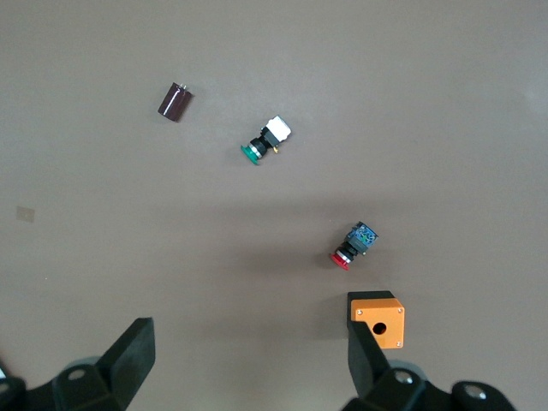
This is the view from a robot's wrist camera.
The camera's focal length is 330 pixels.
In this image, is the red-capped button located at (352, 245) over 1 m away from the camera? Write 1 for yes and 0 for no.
0
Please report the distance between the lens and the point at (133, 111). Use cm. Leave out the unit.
52.3
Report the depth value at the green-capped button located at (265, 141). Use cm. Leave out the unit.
50.6
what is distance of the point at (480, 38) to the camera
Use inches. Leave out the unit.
19.8
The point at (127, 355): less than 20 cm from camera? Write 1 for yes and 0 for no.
1
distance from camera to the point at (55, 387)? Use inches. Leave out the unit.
3.9
